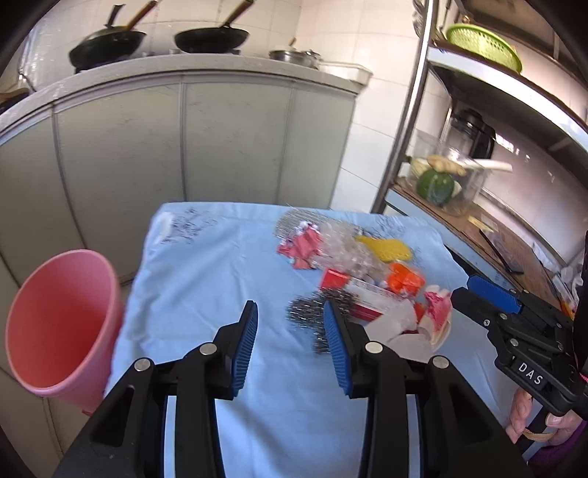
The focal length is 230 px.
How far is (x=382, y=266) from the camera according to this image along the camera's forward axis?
0.872ft

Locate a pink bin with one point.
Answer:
(59, 324)

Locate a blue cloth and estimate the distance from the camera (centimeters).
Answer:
(228, 265), 27.6 centimeters

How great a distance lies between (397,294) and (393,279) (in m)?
0.019

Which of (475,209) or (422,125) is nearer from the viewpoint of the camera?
(475,209)

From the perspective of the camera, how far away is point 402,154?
46.4 cm

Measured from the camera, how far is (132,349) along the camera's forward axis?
0.523 ft

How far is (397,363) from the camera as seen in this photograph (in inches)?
2.55

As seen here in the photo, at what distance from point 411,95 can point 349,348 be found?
21.62 inches

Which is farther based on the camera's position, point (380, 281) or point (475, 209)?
point (475, 209)

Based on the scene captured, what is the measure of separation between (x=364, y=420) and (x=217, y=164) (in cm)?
76.4

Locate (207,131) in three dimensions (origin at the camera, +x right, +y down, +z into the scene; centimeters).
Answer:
(-26.2, -36.5, 59.6)

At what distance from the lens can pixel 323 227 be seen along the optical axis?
248mm

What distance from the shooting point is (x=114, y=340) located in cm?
16.5

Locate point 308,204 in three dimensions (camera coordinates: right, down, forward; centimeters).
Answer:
(8.3, -22.6, 112.7)

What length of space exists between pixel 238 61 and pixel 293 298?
0.673m

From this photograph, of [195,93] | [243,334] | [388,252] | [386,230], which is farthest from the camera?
[195,93]

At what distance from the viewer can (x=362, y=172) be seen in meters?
1.012

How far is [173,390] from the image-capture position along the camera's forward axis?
0.061m
